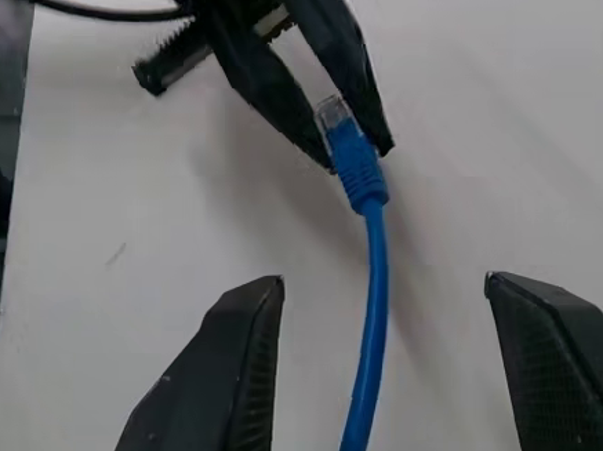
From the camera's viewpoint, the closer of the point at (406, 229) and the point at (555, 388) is the point at (555, 388).
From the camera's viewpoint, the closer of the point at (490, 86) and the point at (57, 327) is the point at (57, 327).
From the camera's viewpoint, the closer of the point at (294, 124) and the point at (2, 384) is the point at (294, 124).
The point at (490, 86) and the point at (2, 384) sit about 23.0 cm from each other.
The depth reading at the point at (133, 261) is 20.8 cm.
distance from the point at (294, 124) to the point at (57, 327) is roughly 11.2 cm
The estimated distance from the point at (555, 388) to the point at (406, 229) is 13.4 cm.
